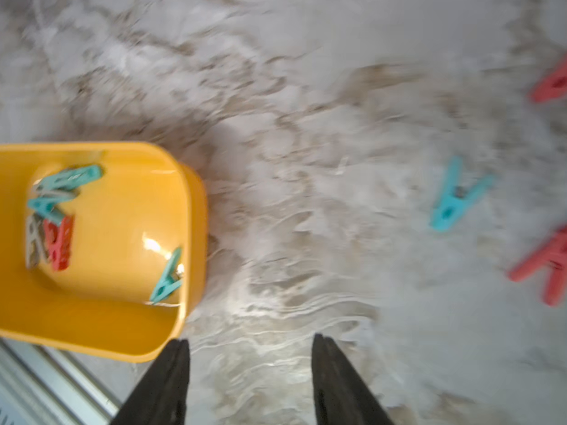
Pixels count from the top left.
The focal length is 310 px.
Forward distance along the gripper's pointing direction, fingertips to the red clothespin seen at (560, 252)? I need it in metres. Looks like 0.113 metres.
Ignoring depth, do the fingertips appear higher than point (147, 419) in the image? Yes.
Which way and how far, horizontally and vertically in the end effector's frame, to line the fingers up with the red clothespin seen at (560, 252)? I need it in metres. The gripper should go 0.218 metres to the right and 0.053 metres down.
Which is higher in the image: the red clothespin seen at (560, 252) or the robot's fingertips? The red clothespin seen at (560, 252) is higher in the image.
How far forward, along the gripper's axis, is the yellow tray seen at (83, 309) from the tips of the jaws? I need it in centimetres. About 16.0 centimetres along the axis.
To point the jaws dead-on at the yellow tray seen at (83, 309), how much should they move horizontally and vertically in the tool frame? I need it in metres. Aligning the claw with the yellow tray seen at (83, 309) in the gripper's own frame takes 0.173 metres to the left and 0.162 metres down.
